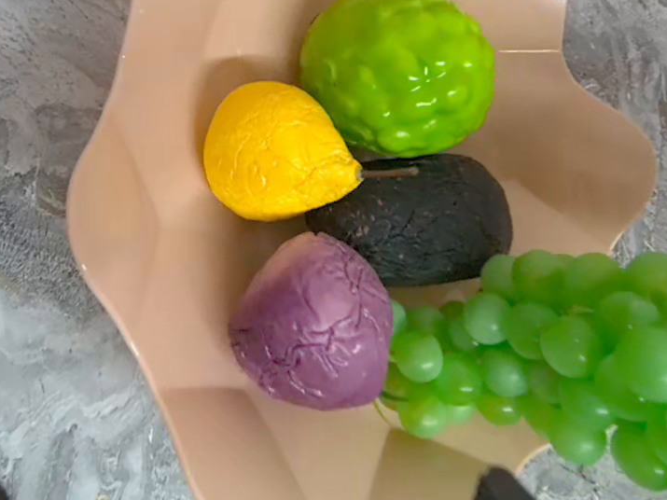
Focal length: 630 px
Input: Distance between the spot at (215, 96) and the spot at (85, 423) please
a: 131 millimeters
b: 253 millimeters
Output: a
Input: What's the range from the camera to the spot at (333, 325)?
a: 93 millimeters
b: 216 millimeters
c: 142 millimeters
Output: b
Input: need distance the spot at (330, 390) to the spot at (228, 392)
a: 38 millimeters
b: 72 millimeters
Output: a
